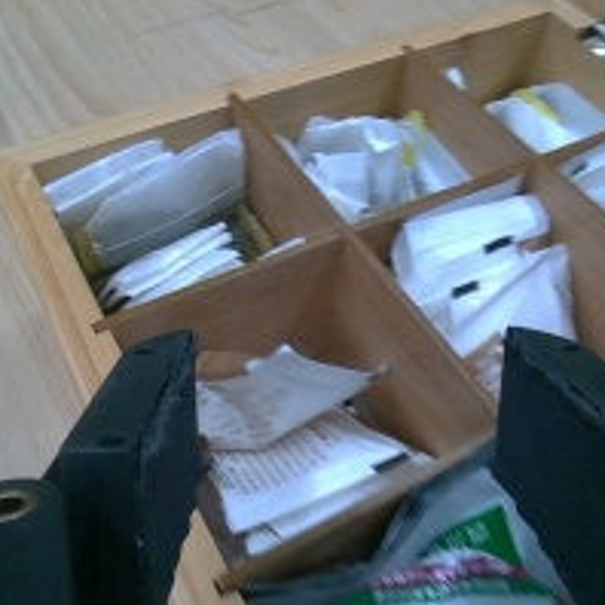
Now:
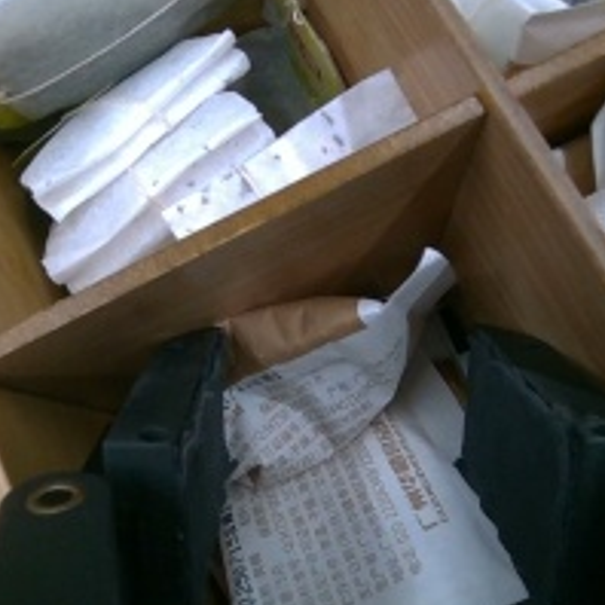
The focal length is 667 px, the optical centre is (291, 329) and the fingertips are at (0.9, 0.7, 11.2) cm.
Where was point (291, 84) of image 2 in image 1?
[250, 250]
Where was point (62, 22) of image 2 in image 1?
[142, 212]
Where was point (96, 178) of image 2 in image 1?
[153, 279]
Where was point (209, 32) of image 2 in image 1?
[212, 223]
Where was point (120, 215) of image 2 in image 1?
[165, 292]
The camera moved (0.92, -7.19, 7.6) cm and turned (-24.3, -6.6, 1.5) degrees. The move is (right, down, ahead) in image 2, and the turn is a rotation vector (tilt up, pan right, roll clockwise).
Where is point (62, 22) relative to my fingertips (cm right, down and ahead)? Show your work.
Same point in image 1: (142, 212)
Lens distortion: small
Corrected for the turn = (142, 212) rotated by (24.3, 6.6, -1.5) degrees = (194, -115)
Disparity in y = -115 - 22 = -137 px
Pixels from centre = -115 - 329 = -444 px
Depth = (focal length * move down - pixels from centre * move ahead) / disparity = (667 * (-7.19) - (-444) * 7.6) / (-137) = (-4795.73 - (-3374.4)) / (-137) = -1421.33 / (-137) = 10.4 cm
Right of the camera = (x - centre x) * depth / focal length = (62 - 291) * 10.4 / 667 = -3.6 cm
Down from the camera = (y - centre y) * depth / focal length = (22 - 329) * 10.4 / 667 = -4.8 cm
From the fingertips = (right, down, depth) - fingertips = (-3.6, -4.8, 10.4) - (0.9, 0.7, 11.2) = (-4.5, -5.5, -0.8) cm
Would closing now pinch that exact spot? no
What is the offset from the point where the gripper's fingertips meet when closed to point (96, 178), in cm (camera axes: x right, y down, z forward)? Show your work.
Same point in image 1: (153, 279)
Lens distortion: small
Corrected for the turn = (153, 279) rotated by (24.3, 6.6, -1.5) degrees = (214, -27)
Disparity in y = -27 - 178 = -205 px
Pixels from centre = -27 - 329 = -356 px
Depth = (focal length * move down - pixels from centre * move ahead) / disparity = (667 * (-7.19) - (-356) * 7.6) / (-205) = (-4795.73 - (-2705.6)) / (-205) = -2090.13 / (-205) = 10.2 cm
Right of the camera = (x - centre x) * depth / focal length = (96 - 291) * 10.2 / 667 = -3.0 cm
Down from the camera = (y - centre y) * depth / focal length = (178 - 329) * 10.2 / 667 = -2.3 cm
From the fingertips = (right, down, depth) - fingertips = (-3.0, -2.3, 10.2) - (0.9, 0.7, 11.2) = (-3.9, -3.0, -1.0) cm
Would closing now pinch that exact spot? no
